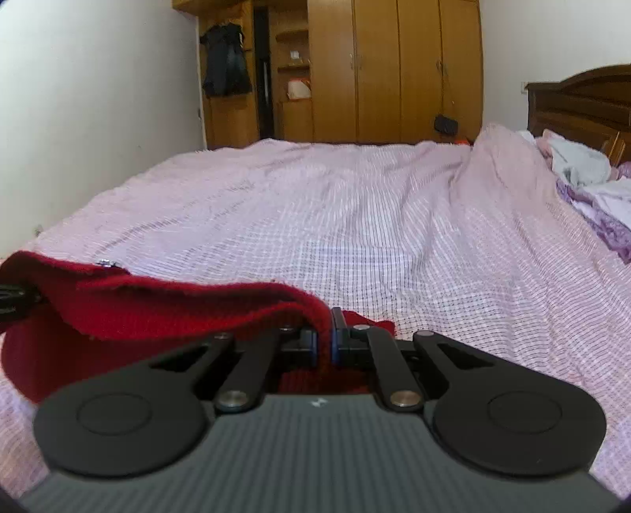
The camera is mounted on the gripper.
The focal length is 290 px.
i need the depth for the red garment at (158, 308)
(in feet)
~0.5 ft

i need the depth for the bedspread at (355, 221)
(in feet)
~1.7 ft

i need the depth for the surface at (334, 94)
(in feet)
~7.6 ft

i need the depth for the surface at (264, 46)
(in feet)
~8.4 ft

